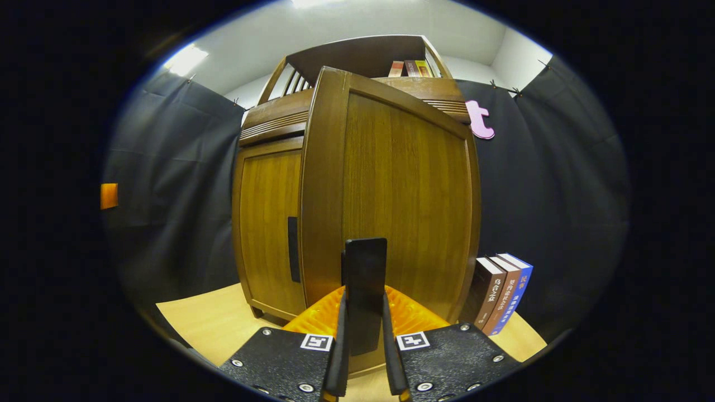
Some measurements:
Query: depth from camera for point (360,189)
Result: 17.6 cm
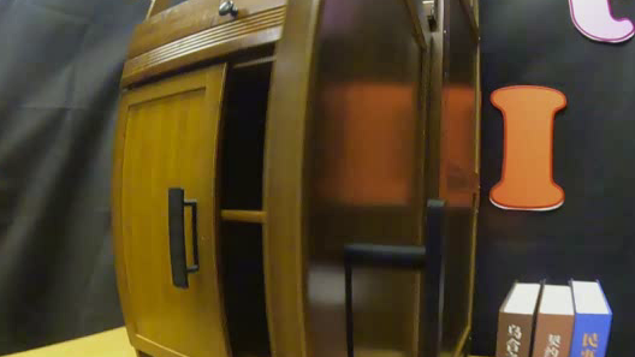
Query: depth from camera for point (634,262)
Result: 60.3 cm
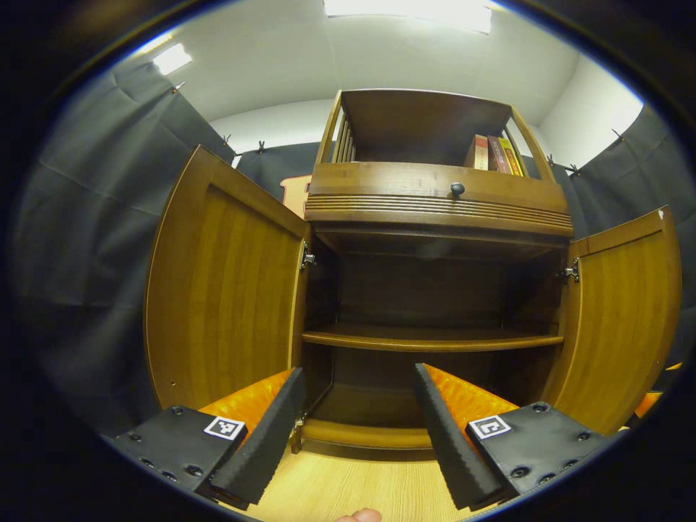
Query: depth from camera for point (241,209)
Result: 26.3 cm
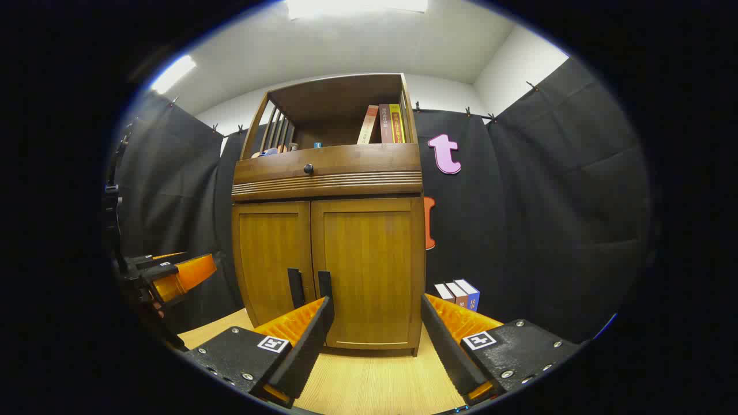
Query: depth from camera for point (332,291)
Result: 41.2 cm
